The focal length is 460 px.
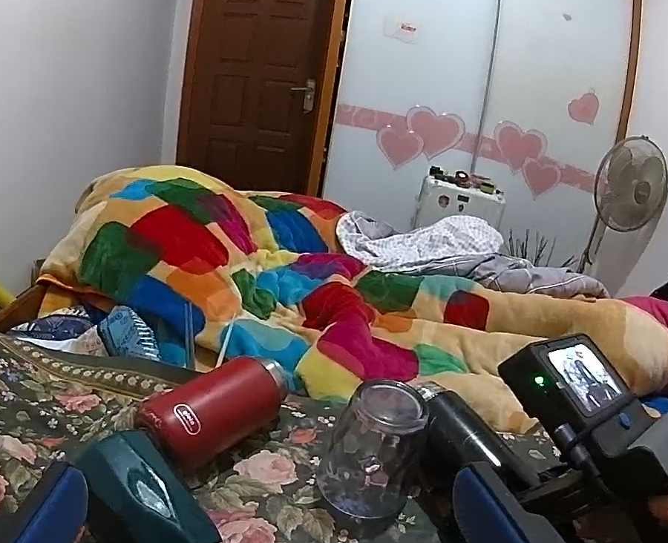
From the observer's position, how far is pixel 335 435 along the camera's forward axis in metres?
0.307

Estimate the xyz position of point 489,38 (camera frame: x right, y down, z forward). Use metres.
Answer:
(0.782, -1.149, 1.935)

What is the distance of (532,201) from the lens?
7.113 feet

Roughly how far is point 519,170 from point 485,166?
17.8 centimetres

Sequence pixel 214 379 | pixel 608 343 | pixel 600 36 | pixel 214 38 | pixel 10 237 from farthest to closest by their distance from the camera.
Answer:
pixel 214 38, pixel 600 36, pixel 10 237, pixel 608 343, pixel 214 379

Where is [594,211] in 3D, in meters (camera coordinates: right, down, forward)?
(1.395, -0.366, 2.148)

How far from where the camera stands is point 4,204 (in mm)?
1268

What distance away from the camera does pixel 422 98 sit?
2.069m

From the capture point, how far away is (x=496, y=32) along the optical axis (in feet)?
6.291

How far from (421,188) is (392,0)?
943 mm

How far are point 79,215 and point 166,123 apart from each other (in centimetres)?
206.1

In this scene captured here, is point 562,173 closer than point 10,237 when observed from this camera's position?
No

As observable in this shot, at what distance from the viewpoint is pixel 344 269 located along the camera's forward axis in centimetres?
89.5

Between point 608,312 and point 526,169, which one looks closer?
point 608,312

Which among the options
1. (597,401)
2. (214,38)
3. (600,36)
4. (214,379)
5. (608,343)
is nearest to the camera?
(597,401)

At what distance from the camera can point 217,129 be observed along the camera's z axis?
107.66 inches

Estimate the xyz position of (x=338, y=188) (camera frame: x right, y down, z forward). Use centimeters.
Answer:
(2.6, -40.9, 223.3)

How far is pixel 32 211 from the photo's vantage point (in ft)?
4.782

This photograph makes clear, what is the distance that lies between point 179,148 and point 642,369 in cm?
278.9

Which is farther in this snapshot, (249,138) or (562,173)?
(249,138)

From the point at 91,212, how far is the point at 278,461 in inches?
27.05

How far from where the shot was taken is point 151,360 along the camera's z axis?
0.559 m

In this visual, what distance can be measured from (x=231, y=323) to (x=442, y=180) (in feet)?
4.934
